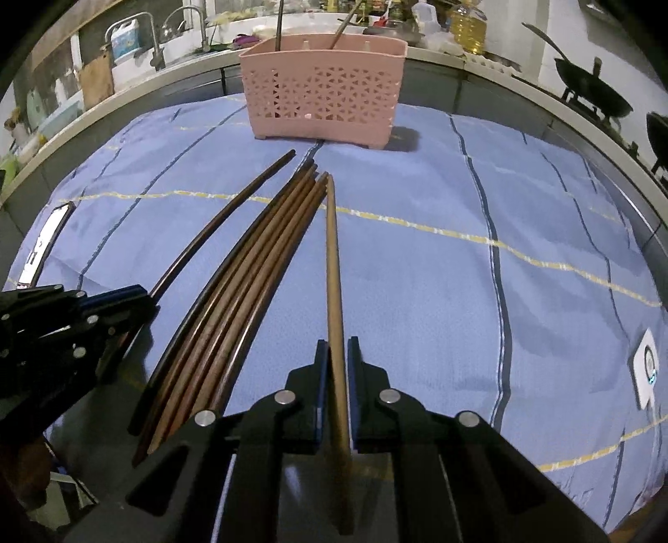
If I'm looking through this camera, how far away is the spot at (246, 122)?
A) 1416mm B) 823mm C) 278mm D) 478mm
C
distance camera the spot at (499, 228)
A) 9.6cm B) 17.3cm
B
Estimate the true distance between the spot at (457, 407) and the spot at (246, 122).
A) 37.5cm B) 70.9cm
A
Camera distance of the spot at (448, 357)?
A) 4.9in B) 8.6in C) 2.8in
A
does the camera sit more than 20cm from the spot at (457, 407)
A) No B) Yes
A
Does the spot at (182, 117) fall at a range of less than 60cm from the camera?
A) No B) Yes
B
